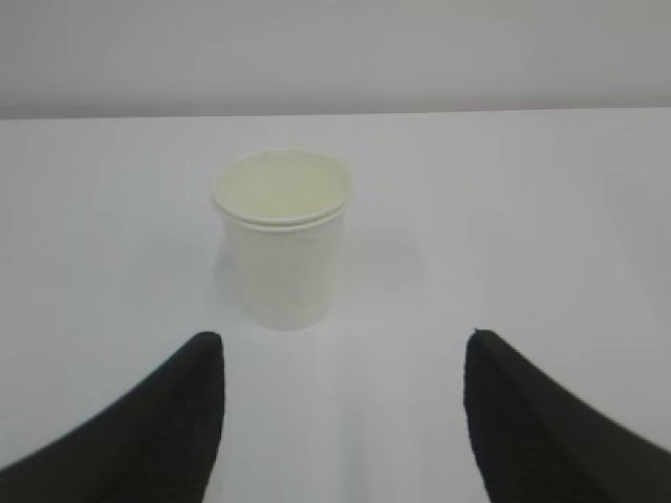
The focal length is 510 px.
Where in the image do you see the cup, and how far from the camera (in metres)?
(282, 235), 0.247 metres

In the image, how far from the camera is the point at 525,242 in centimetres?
36.1

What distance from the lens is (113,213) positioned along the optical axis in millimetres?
389

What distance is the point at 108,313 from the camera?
0.31m

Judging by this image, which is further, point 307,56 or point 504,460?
point 307,56

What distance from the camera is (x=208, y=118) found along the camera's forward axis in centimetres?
51.6

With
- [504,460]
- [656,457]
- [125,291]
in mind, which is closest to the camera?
[656,457]

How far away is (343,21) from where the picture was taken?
1.630 feet

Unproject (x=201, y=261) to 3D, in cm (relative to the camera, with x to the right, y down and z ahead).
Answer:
(-9.0, 1.8, 34.6)

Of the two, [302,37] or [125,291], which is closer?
[125,291]

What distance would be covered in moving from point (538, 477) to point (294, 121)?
1.519 ft

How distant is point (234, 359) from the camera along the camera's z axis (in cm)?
28.2

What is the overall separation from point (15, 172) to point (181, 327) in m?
0.25

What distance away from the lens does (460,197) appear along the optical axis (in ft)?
1.33

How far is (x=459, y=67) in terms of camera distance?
53.4 cm

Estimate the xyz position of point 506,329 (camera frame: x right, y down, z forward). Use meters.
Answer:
(0.099, 0.055, 0.299)

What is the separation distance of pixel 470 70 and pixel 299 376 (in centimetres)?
39.3

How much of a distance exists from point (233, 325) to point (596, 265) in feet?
0.78
